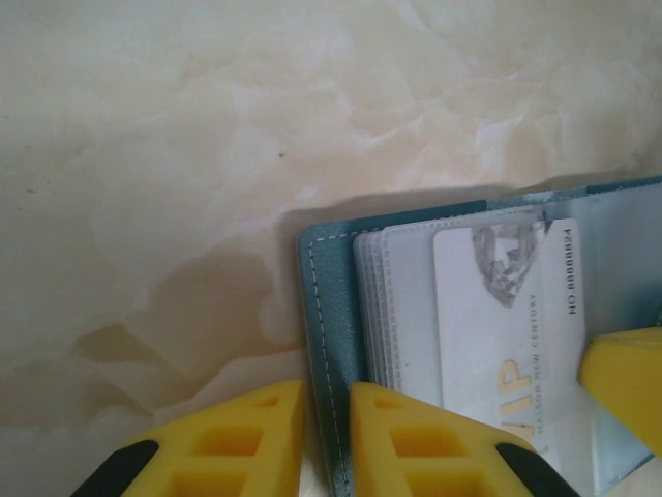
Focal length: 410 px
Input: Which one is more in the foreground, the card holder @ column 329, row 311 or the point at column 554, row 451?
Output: the card holder @ column 329, row 311
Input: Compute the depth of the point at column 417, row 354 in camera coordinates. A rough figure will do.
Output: 9 cm
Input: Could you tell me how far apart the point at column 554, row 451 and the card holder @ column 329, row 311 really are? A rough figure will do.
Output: 8 cm
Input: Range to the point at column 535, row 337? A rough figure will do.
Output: 11 cm
